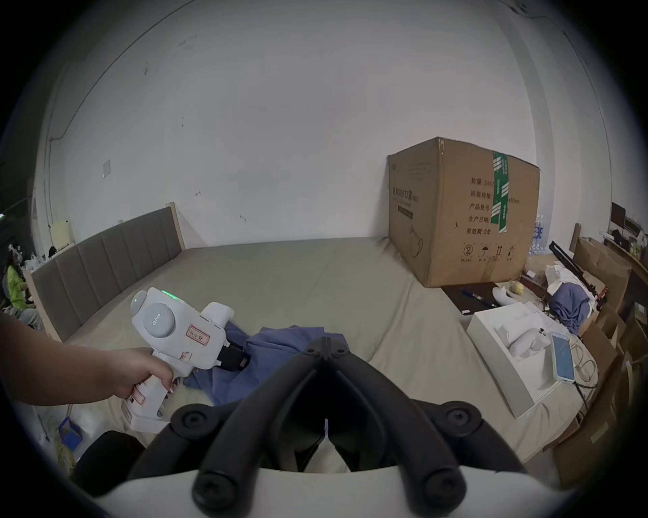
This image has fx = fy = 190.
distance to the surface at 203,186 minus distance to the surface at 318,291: 46 centimetres
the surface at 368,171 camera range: 102 centimetres
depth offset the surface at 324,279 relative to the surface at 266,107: -17 centimetres
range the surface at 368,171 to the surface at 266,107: 73 centimetres
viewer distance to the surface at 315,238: 120 centimetres
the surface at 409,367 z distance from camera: 34 centimetres
